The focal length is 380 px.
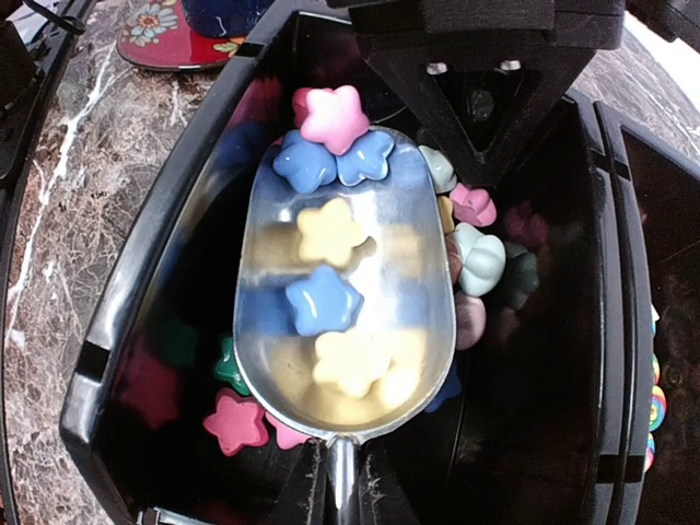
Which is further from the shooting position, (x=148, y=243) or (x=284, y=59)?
(x=284, y=59)

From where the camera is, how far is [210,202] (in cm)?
8.9

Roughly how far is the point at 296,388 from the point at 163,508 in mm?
52

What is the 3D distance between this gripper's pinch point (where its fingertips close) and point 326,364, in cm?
2.5

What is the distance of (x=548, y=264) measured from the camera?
0.354 ft

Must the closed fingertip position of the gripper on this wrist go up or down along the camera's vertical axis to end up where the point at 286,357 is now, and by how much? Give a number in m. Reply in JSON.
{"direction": "up", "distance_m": 0.026}

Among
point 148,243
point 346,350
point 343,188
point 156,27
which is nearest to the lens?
point 148,243

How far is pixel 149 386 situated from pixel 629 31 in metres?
0.675

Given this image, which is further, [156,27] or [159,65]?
[156,27]

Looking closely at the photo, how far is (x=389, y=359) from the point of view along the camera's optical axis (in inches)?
3.99

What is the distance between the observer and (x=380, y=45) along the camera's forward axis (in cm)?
8.5

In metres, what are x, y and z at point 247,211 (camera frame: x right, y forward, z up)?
(-0.031, 0.123, 0.017)

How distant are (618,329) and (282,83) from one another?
0.412ft

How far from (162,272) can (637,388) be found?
0.113m

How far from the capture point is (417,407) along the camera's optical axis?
0.086 m

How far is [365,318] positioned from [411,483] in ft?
0.268

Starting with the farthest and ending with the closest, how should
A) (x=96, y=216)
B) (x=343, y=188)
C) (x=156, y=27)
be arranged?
(x=156, y=27), (x=96, y=216), (x=343, y=188)

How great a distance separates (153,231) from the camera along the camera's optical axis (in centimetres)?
7.1

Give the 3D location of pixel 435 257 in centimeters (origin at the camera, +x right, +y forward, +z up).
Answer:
(2.9, 10.9, 0.2)

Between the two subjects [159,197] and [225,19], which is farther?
[225,19]

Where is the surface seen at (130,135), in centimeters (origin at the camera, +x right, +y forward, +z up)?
(-13.3, 20.4, 8.1)

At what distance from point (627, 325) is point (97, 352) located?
0.394 ft

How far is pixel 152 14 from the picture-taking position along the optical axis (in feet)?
0.810

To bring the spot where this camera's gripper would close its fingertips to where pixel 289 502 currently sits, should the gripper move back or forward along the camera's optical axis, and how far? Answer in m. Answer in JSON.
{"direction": "back", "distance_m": 0.033}

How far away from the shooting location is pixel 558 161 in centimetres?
11.1

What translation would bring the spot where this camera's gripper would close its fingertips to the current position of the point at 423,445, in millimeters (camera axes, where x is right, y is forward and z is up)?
(35, 47, -24)

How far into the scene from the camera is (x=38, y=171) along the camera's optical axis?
189mm
